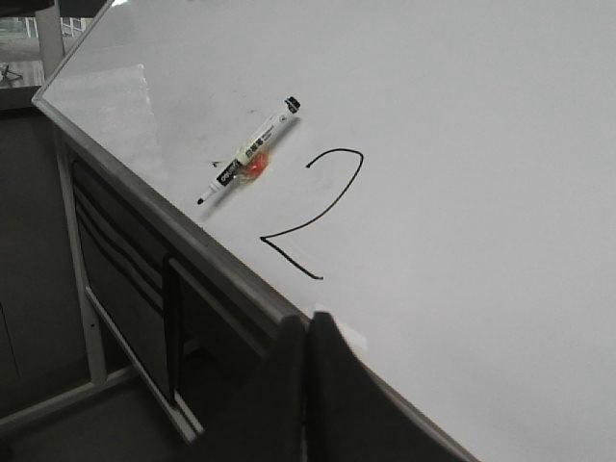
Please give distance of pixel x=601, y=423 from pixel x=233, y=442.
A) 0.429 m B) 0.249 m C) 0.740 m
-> B
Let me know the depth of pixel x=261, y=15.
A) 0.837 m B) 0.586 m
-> B
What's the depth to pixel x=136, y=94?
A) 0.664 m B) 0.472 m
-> A
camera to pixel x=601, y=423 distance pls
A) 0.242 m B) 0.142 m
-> A
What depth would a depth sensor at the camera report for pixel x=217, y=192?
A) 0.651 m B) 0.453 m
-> B
